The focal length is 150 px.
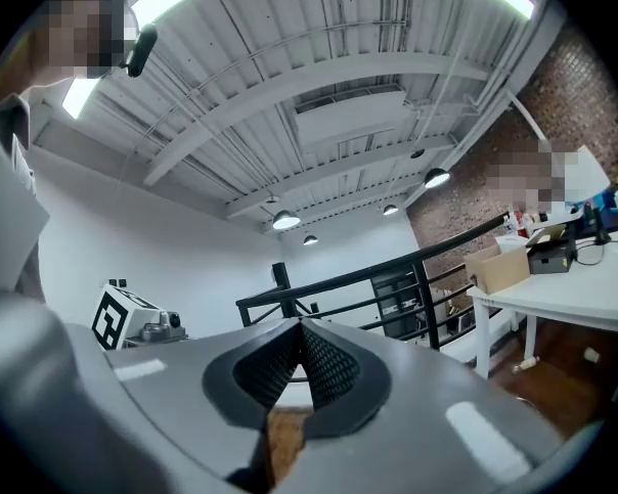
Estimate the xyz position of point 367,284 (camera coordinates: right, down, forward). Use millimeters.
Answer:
(2309, 1492, 5817)

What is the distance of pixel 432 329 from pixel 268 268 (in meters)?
4.359

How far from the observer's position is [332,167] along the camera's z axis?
112.01 inches

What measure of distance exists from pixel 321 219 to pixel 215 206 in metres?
3.881

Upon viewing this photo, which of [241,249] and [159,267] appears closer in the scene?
[159,267]

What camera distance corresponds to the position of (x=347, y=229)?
574.1cm

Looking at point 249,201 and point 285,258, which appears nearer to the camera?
point 249,201

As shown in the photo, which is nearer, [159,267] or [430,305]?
[430,305]

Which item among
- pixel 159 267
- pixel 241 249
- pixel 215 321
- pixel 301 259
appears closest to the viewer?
pixel 159 267

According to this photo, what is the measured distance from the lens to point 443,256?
14.031 feet

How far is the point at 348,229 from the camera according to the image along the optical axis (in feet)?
18.825

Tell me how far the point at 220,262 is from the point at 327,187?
3151 millimetres

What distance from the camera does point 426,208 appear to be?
4532 mm

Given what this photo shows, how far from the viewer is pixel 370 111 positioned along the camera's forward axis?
4.887 ft

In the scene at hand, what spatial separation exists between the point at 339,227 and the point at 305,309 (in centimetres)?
369.7

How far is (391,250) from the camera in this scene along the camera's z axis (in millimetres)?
5384

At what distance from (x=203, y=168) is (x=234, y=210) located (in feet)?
4.160

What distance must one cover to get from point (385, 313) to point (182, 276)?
689.6cm

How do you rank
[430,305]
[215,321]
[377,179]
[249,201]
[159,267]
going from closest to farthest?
[430,305] < [159,267] < [215,321] < [249,201] < [377,179]

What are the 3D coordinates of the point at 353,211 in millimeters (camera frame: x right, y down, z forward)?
(1728, -1379, 5787)

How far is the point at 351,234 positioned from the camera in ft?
18.675

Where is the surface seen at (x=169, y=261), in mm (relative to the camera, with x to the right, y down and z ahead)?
(-1974, 221, 1728)

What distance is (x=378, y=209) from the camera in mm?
5593
